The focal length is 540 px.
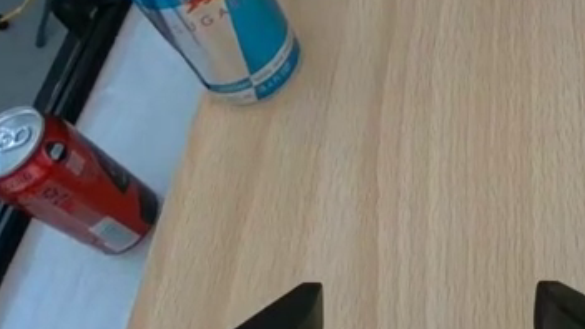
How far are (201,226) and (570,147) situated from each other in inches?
6.08

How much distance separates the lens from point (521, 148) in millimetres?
197

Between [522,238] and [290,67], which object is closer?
[522,238]

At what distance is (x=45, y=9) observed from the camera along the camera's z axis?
2401mm

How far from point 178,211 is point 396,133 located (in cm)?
10.3

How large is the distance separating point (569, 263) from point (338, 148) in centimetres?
10.5

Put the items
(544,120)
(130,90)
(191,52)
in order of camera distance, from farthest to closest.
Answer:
(130,90), (191,52), (544,120)

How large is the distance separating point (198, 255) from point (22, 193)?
186 mm

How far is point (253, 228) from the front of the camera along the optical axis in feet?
0.750

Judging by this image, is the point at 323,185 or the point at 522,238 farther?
the point at 323,185

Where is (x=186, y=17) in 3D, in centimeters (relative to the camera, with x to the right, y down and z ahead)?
(-4.0, -5.7, 22.6)

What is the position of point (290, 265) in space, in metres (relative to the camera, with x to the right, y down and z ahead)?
(-0.001, 0.040, 0.212)

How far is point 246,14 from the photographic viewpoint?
23.4 centimetres

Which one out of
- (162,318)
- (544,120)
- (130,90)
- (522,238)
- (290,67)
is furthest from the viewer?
(130,90)

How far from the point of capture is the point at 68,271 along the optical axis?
1.515 feet

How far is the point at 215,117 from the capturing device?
27.3cm

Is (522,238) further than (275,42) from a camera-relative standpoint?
No

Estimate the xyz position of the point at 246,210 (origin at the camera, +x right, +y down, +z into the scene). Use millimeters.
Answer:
(-19, 20, 235)

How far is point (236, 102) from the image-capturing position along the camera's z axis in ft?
0.877

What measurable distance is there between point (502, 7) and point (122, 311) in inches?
13.40

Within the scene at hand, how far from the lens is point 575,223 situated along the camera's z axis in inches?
6.84

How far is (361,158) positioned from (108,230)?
256mm

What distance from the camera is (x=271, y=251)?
0.718 ft
